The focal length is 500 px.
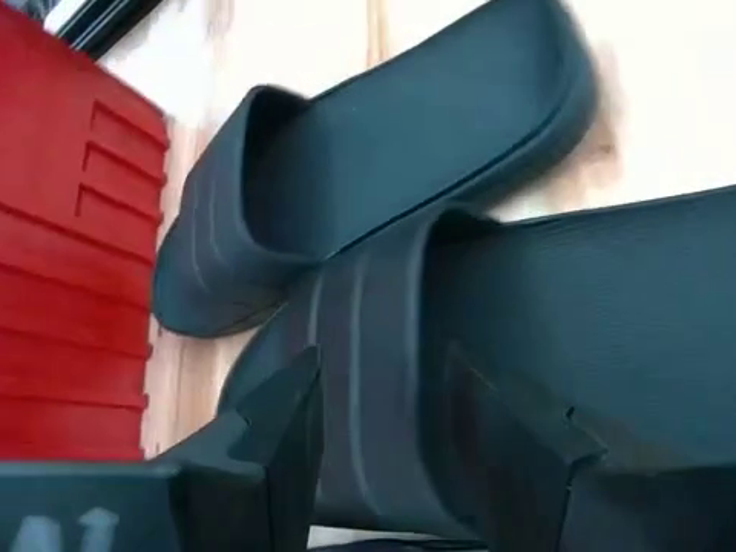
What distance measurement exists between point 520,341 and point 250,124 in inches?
6.18

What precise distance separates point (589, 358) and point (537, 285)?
29mm

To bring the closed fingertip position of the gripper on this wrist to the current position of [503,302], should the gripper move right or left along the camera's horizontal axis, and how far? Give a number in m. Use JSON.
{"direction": "right", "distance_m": 0.042}

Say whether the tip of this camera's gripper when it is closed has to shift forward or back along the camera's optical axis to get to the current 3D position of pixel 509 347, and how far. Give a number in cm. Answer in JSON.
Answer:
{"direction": "forward", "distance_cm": 5.8}

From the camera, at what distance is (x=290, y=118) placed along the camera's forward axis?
0.242 metres

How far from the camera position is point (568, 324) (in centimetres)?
16.1

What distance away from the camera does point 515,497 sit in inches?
2.93

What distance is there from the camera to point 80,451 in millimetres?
252

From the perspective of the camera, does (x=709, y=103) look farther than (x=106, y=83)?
No

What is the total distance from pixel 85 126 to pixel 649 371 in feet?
1.081

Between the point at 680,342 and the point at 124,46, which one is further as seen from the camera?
the point at 124,46

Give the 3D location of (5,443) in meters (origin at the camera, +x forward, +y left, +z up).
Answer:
(0.221, 0.170, -0.079)

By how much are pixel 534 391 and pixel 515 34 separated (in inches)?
5.95

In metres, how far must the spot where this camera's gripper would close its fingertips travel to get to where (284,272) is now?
0.105

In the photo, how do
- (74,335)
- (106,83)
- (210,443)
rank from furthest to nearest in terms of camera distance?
(106,83)
(74,335)
(210,443)

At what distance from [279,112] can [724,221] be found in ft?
0.600

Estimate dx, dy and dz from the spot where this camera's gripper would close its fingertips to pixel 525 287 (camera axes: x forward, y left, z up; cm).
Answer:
(6.2, -4.9, 1.6)

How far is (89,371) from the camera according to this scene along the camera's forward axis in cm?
26.8

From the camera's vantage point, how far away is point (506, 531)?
78mm

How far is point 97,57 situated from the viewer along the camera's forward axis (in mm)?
507

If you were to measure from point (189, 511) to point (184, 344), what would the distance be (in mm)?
278

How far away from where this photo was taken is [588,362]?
6.06 inches

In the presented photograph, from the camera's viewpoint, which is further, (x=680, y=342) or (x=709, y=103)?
(x=709, y=103)

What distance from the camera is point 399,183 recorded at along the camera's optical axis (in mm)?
209

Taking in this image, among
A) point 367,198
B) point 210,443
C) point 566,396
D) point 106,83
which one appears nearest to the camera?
point 210,443

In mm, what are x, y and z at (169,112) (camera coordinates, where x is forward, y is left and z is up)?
(385, 157, 129)

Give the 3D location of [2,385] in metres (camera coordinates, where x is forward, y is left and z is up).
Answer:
(0.226, 0.175, -0.052)
